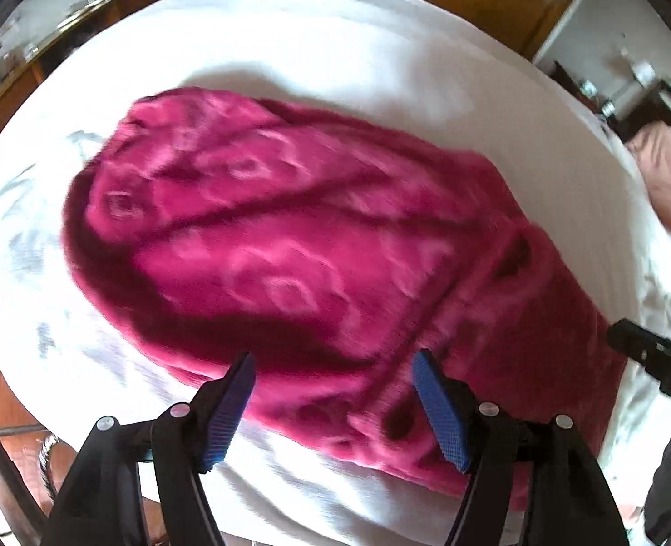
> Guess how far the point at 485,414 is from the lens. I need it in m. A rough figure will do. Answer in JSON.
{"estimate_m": 0.07}
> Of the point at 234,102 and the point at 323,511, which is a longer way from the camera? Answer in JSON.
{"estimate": "point at 234,102"}
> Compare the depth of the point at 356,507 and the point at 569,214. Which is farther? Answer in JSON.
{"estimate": "point at 569,214"}
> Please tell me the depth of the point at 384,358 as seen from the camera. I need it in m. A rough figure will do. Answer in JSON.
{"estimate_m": 0.18}
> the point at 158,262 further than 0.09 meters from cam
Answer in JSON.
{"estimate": true}
